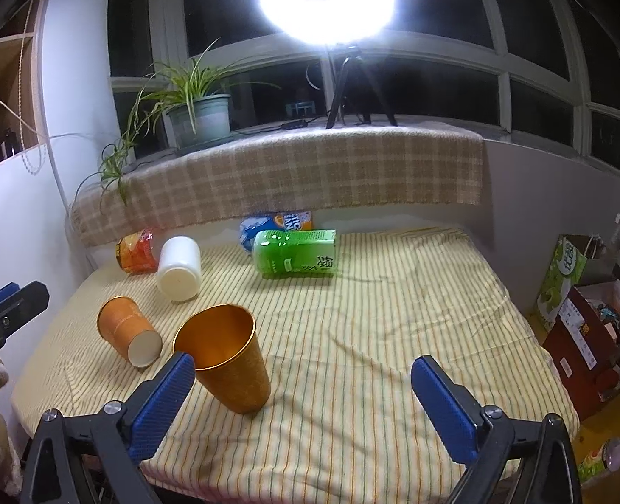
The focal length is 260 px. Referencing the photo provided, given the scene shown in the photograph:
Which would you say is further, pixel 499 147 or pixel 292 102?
pixel 292 102

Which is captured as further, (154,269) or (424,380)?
(154,269)

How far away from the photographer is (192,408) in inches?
8.25

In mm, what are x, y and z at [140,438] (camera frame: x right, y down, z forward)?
(-51, 54, 50)

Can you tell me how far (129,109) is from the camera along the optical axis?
27.94 inches

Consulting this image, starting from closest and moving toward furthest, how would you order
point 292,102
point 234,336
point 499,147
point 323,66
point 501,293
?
point 234,336
point 501,293
point 499,147
point 323,66
point 292,102

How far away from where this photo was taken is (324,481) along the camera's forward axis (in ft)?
0.461

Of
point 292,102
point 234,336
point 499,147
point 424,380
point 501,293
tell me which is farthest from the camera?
point 292,102

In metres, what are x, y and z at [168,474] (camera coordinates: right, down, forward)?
(-0.127, 0.196, 0.144)

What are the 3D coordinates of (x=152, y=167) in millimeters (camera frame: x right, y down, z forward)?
(-312, -178, 438)

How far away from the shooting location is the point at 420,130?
0.380m

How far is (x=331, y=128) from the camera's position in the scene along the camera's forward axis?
0.436 meters

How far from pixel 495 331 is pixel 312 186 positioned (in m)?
0.353

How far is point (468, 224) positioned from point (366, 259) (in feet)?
0.795

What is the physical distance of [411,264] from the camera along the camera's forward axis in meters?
0.368

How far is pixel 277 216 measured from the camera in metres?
0.444

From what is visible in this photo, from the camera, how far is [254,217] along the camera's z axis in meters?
0.447

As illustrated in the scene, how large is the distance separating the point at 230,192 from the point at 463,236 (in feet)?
1.433

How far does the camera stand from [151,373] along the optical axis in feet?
0.818

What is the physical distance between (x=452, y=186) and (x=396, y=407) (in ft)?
1.251

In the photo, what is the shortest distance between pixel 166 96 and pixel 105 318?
46.9cm

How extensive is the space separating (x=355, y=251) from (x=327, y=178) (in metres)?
0.132

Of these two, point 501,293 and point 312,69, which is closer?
point 501,293
